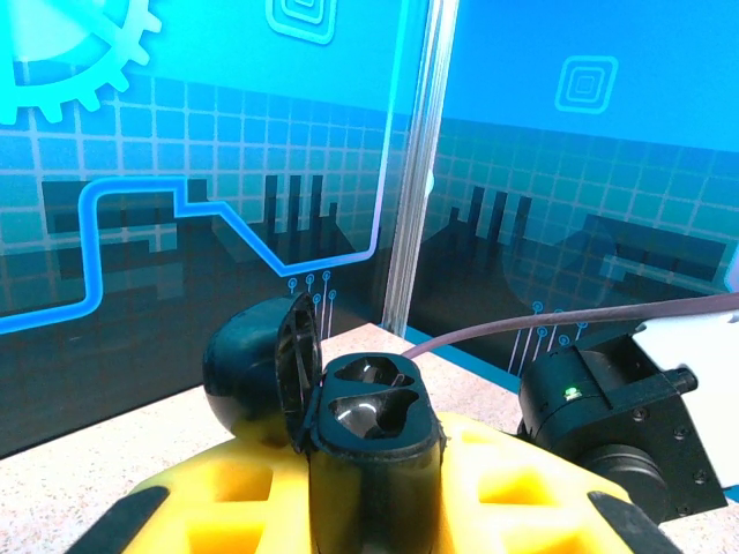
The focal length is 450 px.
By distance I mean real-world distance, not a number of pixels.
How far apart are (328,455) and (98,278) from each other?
52.7 cm

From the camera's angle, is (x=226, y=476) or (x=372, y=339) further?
(x=372, y=339)

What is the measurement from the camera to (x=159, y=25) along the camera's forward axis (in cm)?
46.9

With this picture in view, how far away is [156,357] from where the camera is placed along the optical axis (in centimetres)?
57.8

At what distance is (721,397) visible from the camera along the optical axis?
6.64 inches

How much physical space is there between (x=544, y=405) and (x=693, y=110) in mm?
556

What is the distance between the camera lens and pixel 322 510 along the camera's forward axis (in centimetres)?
6.4

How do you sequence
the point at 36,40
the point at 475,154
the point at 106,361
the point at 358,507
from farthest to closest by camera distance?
the point at 475,154 → the point at 106,361 → the point at 36,40 → the point at 358,507

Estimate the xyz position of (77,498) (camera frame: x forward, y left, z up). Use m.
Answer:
(0.439, 0.288, -0.219)

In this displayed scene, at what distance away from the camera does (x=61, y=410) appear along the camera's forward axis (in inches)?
20.02

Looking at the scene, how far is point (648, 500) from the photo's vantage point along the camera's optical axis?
0.549ft

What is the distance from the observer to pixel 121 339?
53.7cm

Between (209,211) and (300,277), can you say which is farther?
(300,277)

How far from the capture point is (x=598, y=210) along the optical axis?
0.660m

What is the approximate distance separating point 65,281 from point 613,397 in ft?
1.689

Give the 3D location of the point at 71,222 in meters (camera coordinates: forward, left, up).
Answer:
(0.460, 0.309, 0.056)

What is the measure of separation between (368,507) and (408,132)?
813 mm

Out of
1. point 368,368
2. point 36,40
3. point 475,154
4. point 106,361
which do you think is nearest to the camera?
point 368,368

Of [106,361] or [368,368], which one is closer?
[368,368]

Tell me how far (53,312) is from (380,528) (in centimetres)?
53.2

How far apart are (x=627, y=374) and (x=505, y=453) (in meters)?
0.162

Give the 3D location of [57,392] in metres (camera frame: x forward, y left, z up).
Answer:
(0.499, 0.351, -0.131)

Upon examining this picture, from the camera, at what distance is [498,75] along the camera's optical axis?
722 millimetres
